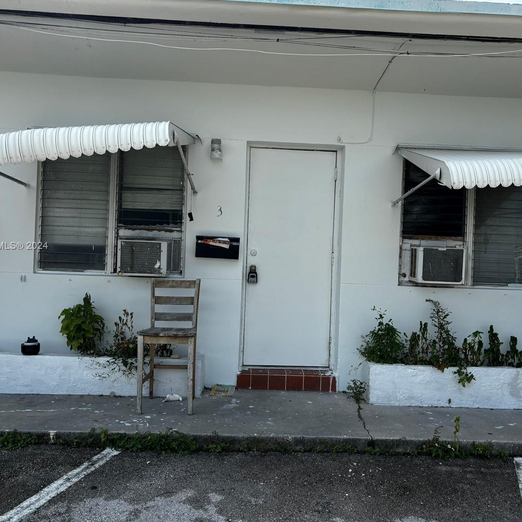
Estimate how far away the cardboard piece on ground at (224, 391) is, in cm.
519.5
